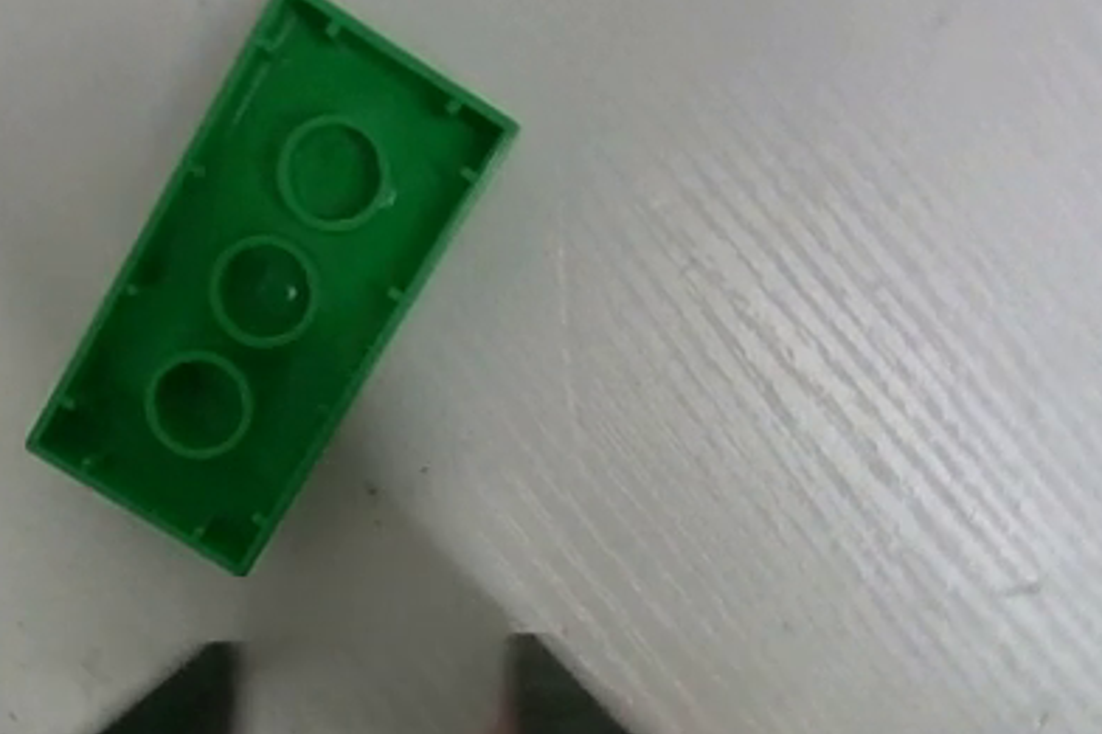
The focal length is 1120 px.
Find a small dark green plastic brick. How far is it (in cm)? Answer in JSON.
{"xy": [335, 164], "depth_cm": 12.9}
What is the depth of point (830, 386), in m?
0.144
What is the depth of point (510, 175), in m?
0.139
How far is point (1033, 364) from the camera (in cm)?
14.2
